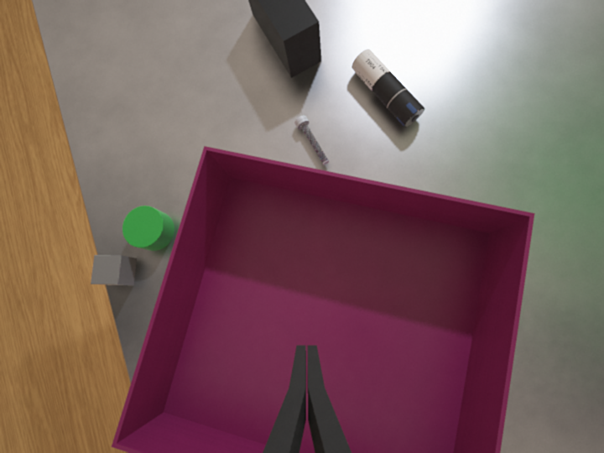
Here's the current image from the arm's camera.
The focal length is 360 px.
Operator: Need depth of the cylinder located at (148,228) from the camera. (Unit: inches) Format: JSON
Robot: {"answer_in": 11}
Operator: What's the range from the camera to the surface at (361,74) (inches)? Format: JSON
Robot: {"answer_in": 12}
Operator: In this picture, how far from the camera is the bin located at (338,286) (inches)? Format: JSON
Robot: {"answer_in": 11}
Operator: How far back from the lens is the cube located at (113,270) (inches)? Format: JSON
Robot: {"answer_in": 11}
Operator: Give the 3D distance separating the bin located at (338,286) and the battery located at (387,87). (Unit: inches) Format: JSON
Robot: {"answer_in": 6}
